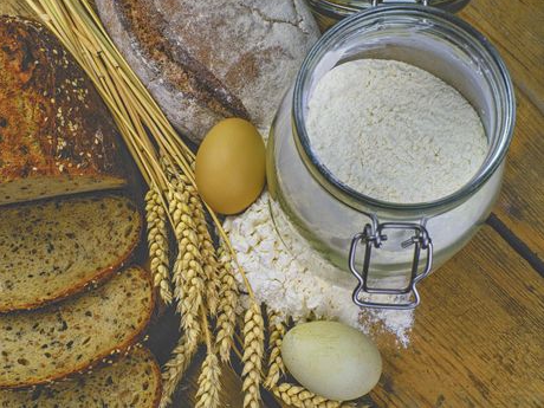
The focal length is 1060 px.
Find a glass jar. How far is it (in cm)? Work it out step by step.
Location: (360, 213)
Opposite edges: (355, 300), (438, 10)
Apparent size = sqrt((438 - 355)^2 + (300 - 10)^2) = 302 px
True size ≈ 15.0 cm
Distance = focal length * true size / apparent size = 1060 * 15.0 / 302 = 52.6 cm
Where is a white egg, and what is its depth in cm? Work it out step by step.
Location: (331, 360)
Opposite edges: (283, 341), (379, 377)
Apparent size = sqrt((379 - 283)^2 + (377 - 341)^2) = 103 px
True size ≈ 5.8 cm
Distance = focal length * true size / apparent size = 1060 * 5.8 / 103 = 59.7 cm
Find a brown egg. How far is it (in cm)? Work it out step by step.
Location: (231, 166)
Opposite edges: (225, 213), (237, 118)
Apparent size = sqrt((237 - 225)^2 + (213 - 118)^2) = 96 px
True size ≈ 5.5 cm
Distance = focal length * true size / apparent size = 1060 * 5.5 / 96 = 60.7 cm
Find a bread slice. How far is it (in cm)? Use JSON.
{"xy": [32, 251], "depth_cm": 65.1}
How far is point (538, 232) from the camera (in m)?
0.644
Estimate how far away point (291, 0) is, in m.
0.629
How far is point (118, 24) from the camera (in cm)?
62.9
